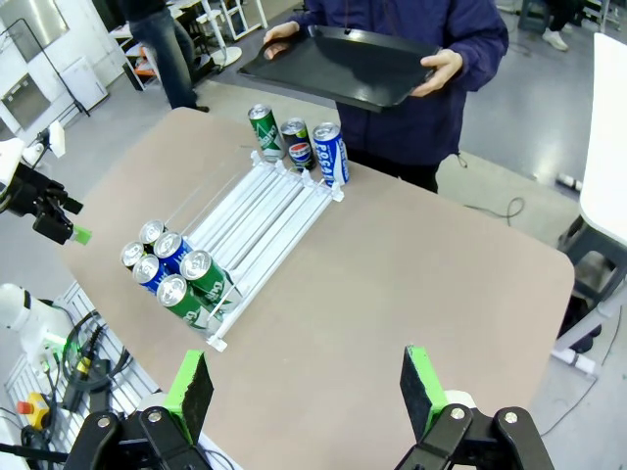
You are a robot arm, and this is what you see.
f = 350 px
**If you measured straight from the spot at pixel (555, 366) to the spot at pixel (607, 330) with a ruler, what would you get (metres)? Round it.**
roughly 0.35m

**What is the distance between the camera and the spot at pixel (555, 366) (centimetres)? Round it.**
That's 123cm.

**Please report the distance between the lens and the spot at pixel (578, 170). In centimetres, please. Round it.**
Roughly 165cm from the viewpoint.

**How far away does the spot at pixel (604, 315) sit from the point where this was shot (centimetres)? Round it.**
The spot at pixel (604, 315) sits about 98cm away.

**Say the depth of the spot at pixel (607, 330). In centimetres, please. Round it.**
Roughly 122cm from the viewpoint.

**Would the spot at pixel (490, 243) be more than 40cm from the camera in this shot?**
yes

